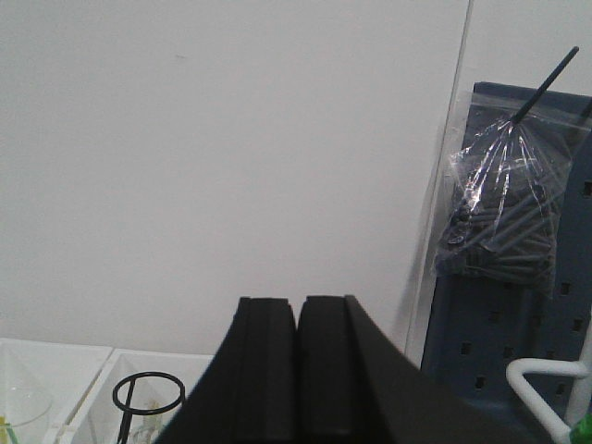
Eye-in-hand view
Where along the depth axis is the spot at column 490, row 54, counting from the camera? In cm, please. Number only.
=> 67.8
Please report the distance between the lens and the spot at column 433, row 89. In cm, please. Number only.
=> 68.9
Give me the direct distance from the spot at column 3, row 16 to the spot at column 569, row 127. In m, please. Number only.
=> 0.816
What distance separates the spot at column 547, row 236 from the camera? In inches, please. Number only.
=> 25.5
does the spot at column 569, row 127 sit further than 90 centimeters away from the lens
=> No.
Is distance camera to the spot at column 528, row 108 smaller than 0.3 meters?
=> No.
